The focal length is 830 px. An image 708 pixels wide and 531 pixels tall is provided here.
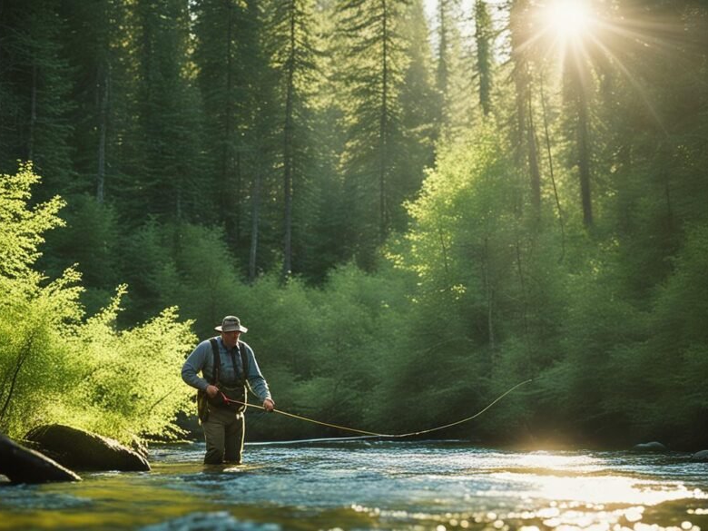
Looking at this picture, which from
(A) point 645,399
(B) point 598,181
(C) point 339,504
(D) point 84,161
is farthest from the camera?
(D) point 84,161

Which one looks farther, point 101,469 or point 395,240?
point 395,240

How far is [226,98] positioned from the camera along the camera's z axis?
44.0 meters

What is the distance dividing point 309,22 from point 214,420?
34545mm

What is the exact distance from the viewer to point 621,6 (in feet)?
85.5

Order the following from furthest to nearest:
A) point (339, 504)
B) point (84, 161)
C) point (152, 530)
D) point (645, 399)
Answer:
1. point (84, 161)
2. point (645, 399)
3. point (339, 504)
4. point (152, 530)

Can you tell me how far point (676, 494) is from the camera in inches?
315

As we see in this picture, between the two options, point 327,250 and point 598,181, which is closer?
point 598,181

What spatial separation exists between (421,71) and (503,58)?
81.0 ft

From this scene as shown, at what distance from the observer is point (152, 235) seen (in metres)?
37.1

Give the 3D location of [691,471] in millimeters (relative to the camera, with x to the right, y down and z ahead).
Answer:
(4559, 2786, 11247)

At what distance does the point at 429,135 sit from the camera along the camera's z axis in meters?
53.1

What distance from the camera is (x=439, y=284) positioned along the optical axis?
25.7 metres

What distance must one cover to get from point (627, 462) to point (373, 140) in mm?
32899

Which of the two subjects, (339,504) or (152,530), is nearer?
(152,530)

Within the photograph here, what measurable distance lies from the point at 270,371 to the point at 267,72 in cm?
1923

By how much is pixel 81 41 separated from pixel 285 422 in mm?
25434

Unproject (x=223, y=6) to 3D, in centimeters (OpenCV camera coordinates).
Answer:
(-708, -1407, 4513)

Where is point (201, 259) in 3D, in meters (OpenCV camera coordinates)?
(-6.50, -0.27, 35.25)

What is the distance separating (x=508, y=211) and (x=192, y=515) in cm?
2154

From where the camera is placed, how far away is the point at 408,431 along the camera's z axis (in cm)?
2499

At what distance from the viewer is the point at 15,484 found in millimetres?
8048

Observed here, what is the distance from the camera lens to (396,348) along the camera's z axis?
84.4 ft
